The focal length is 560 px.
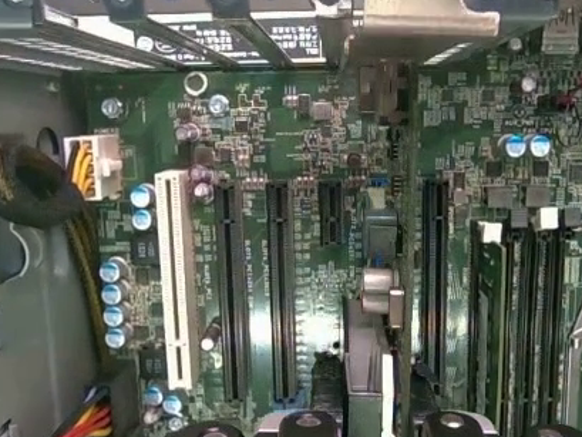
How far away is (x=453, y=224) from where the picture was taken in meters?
0.220

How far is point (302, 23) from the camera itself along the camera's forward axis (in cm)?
12.4

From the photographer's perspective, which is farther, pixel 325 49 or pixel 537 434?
pixel 325 49

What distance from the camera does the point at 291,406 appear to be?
0.774 feet

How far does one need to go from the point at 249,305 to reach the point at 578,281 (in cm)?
13.5

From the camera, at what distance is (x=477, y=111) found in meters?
0.212

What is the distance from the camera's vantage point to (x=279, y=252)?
0.228 meters

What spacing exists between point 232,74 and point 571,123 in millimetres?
134

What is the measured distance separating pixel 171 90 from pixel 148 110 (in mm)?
12

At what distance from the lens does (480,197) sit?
21.8 centimetres

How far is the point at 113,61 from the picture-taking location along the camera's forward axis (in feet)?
0.599

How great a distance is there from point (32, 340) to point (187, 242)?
0.063 m

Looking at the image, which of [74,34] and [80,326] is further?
[80,326]

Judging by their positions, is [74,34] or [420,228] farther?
[420,228]

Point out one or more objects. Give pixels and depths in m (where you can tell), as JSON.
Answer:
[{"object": "gpu", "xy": [369, 325]}, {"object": "green motherboard", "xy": [318, 125], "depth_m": 0.219}]

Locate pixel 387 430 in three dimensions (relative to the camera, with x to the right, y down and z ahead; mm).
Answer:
(22, 48, 126)

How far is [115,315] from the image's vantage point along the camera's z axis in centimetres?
23.1

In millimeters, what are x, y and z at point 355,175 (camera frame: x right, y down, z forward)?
(26, -17, 221)
